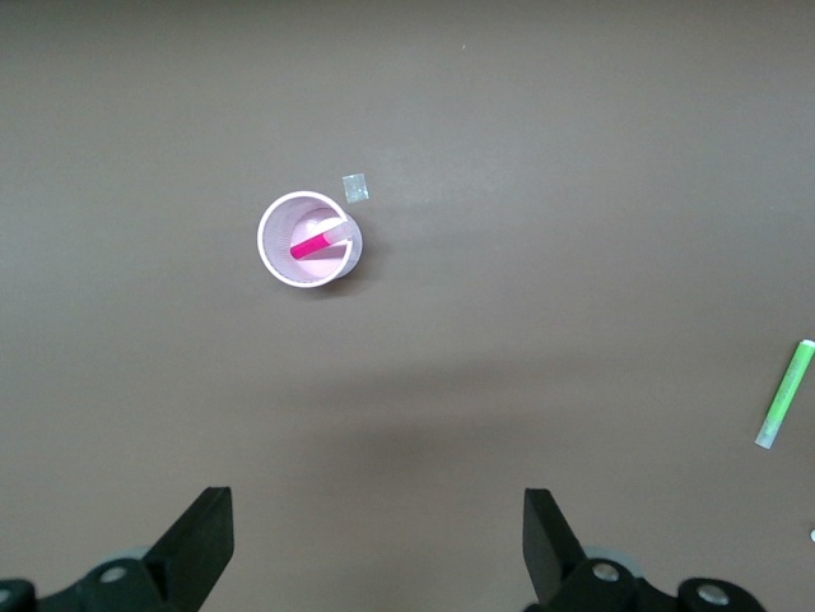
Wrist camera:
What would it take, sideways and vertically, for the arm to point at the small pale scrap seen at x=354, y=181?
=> 54 millimetres to the left, then 173 millimetres up.
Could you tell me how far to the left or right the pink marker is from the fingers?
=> 55 millimetres to the left.
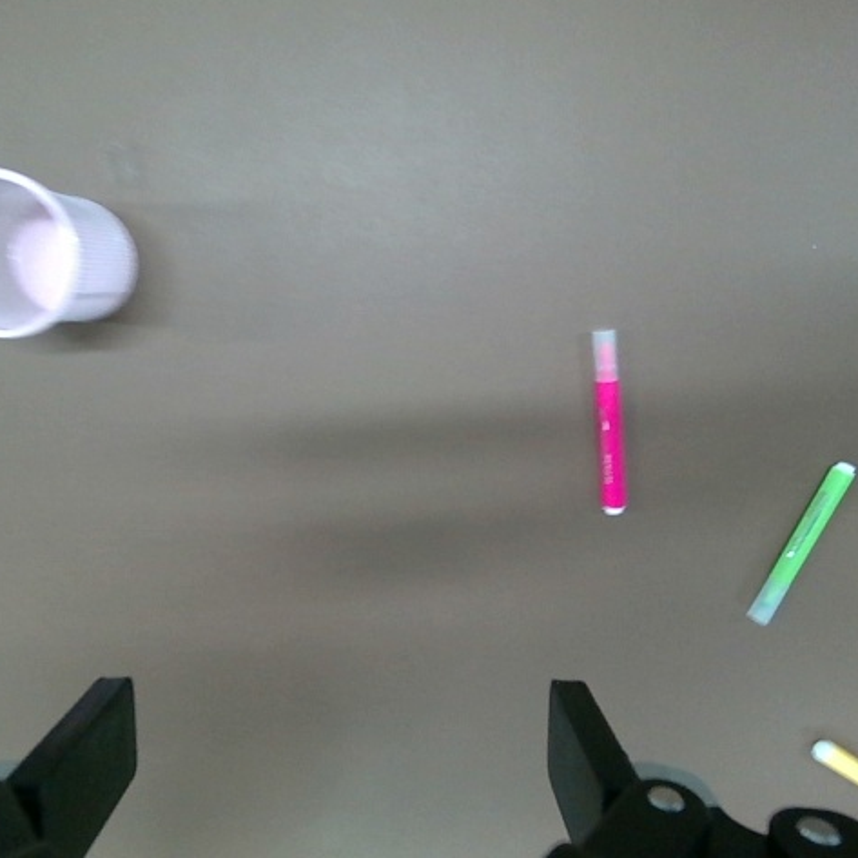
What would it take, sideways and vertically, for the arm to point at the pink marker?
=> 164 millimetres to the right, then 40 millimetres up.
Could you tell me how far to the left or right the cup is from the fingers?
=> 240 millimetres to the left.
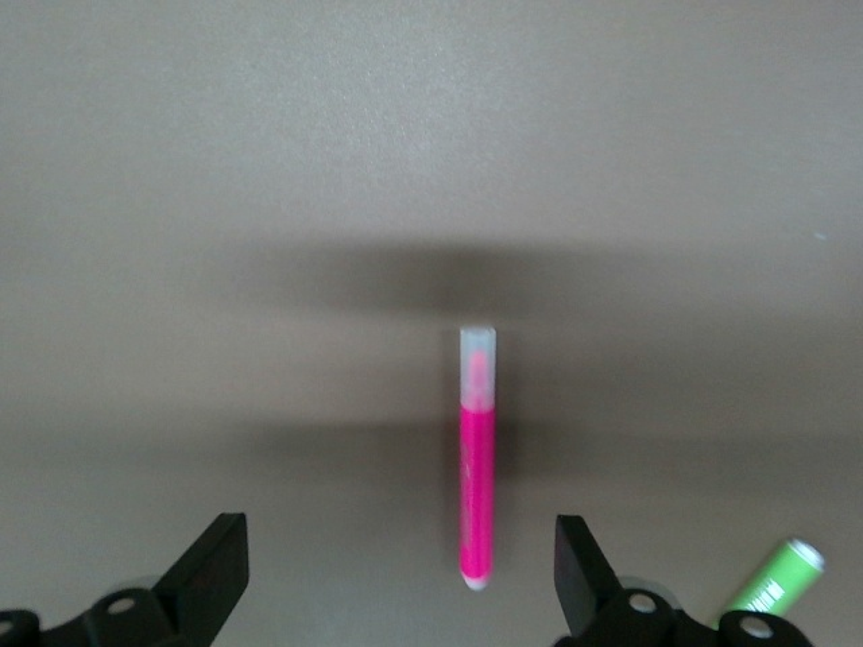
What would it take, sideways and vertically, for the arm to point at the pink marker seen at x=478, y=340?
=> 29 millimetres to the right, then 51 millimetres up.
